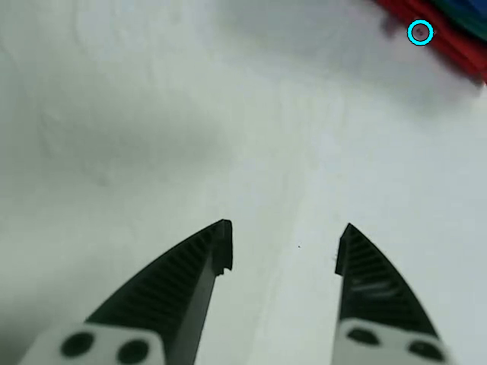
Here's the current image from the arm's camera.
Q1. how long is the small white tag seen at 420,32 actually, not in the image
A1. 0.6 inches

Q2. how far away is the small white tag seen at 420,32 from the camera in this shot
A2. 7.6 inches

